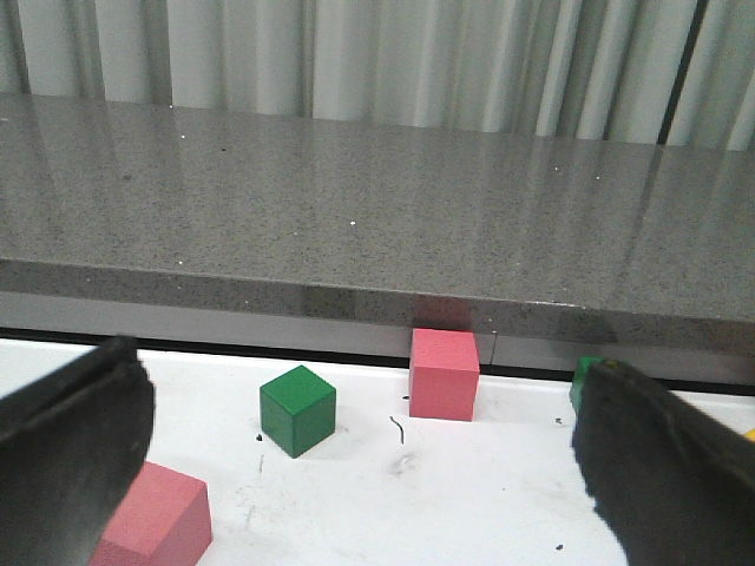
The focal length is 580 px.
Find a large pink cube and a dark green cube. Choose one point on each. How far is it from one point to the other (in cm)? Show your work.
Large pink cube: at (444, 368), depth ≈ 51.3 cm
Dark green cube: at (297, 401), depth ≈ 47.9 cm
Offset across the image ≈ 12.7 cm
Depth offset = 51.3 − 47.9 = 3.4 cm
Distance = √(offset across the image² + depth offset²) = √(12.7² + 3.4²) = 13.1 cm
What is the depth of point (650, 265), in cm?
64.3
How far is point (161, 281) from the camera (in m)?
0.570
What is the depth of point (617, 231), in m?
0.721
